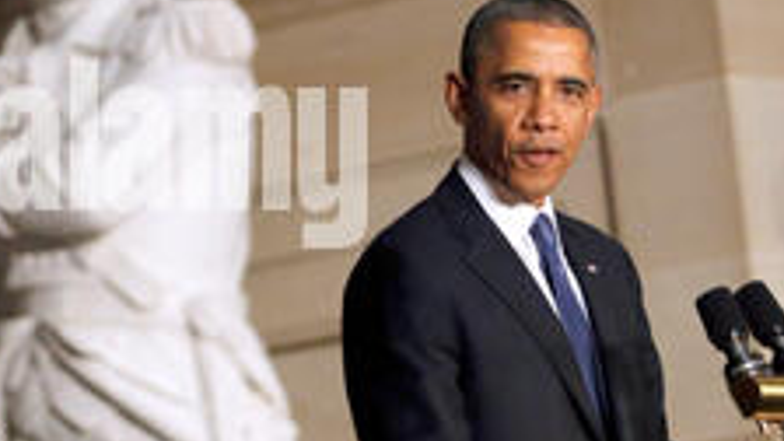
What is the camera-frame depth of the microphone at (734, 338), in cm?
446.9
